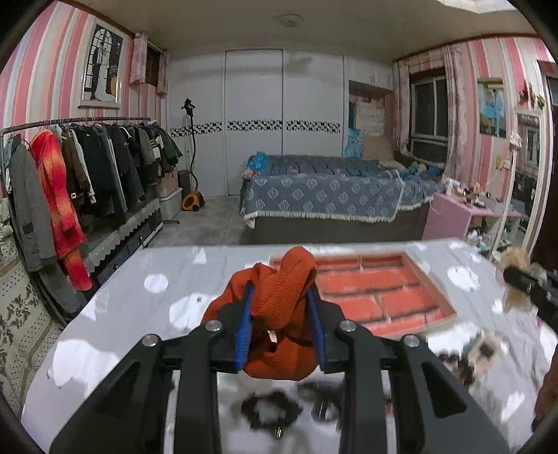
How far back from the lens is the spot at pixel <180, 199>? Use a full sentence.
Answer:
The spot at pixel <180, 199> lies at roughly 292.4 centimetres from the camera.
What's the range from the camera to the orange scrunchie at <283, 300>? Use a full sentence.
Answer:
The depth of the orange scrunchie at <283, 300> is 9.6 centimetres.
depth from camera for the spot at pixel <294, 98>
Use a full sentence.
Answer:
The image puts the spot at pixel <294, 98> at a depth of 294.3 centimetres.
